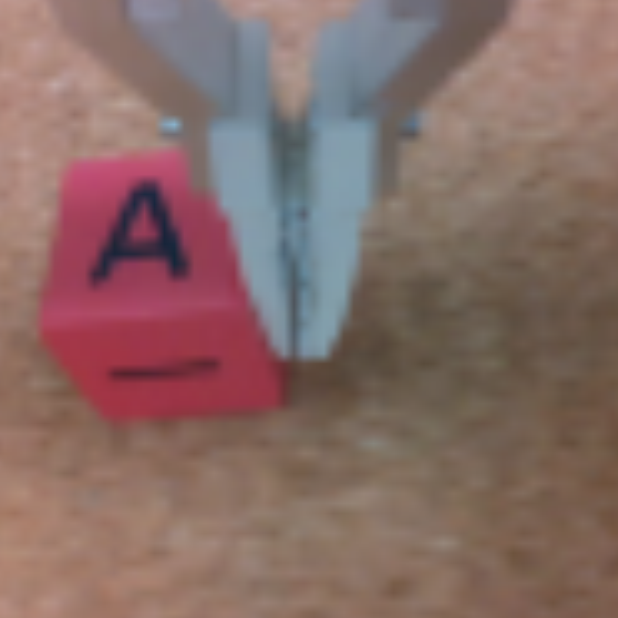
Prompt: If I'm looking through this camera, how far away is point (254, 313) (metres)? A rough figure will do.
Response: About 0.24 m

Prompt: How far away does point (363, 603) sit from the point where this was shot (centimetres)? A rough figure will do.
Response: About 17 cm

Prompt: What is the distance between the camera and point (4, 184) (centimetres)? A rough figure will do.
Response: About 24 cm

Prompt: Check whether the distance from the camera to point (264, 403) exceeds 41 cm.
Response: No

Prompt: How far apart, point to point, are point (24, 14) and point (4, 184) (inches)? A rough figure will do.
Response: About 2 in

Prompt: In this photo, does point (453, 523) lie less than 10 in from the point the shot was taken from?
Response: Yes

